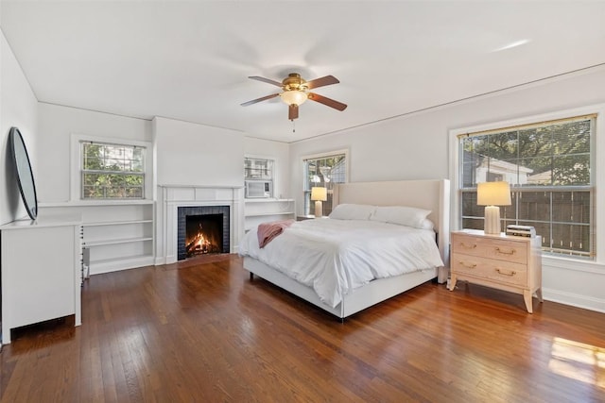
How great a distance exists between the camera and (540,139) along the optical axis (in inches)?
124

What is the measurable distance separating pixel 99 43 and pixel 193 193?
2853 millimetres

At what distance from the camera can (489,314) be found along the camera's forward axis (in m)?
2.66

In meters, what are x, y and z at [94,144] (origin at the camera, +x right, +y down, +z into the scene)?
(-3.35, -0.91, 4.29)

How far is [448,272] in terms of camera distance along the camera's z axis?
3.63 meters

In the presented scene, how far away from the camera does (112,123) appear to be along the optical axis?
4.37 meters

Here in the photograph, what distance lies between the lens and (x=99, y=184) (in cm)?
434

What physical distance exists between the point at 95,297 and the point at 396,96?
445 centimetres

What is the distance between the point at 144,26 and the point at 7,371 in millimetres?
2630

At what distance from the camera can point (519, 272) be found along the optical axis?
109 inches

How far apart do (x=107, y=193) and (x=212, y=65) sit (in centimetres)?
311

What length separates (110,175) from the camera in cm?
442

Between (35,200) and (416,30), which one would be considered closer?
(416,30)

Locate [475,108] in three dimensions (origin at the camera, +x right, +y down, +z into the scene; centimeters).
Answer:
(234, -127, 362)

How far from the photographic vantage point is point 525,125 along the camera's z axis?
3205 millimetres

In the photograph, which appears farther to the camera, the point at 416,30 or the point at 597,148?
the point at 597,148

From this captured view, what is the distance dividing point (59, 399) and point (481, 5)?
364cm

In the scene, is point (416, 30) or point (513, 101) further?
point (513, 101)

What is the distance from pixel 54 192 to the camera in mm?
3963

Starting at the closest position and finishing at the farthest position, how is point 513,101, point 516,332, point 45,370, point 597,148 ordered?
point 45,370, point 516,332, point 597,148, point 513,101

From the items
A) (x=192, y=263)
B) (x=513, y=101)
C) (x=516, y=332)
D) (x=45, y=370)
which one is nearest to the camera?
(x=45, y=370)

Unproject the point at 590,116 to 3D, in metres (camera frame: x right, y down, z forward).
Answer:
(3.01, -0.89, 2.79)

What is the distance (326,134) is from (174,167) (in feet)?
10.1
